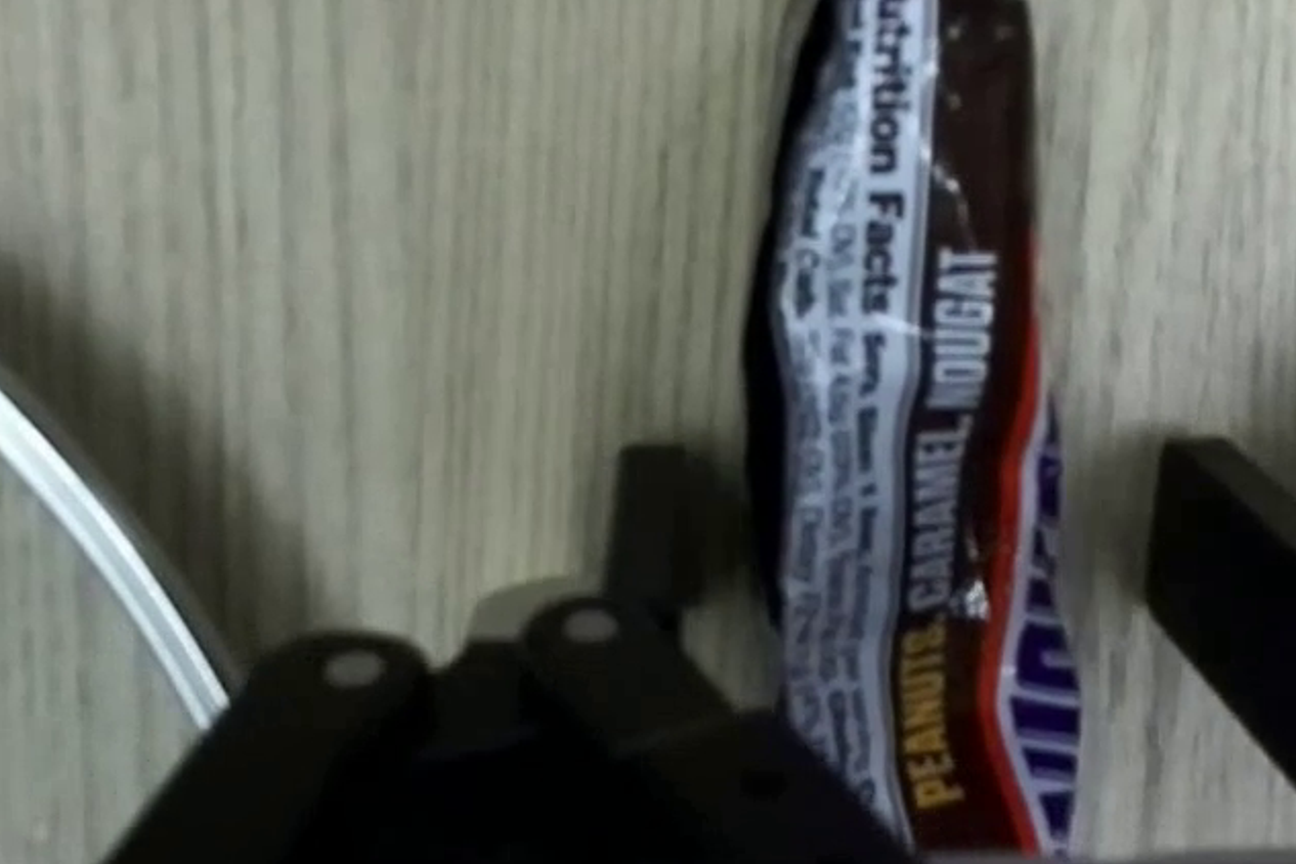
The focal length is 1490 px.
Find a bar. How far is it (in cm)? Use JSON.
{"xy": [908, 263], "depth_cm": 13.9}
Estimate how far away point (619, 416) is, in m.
0.17
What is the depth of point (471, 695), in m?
0.12
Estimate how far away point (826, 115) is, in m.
0.14
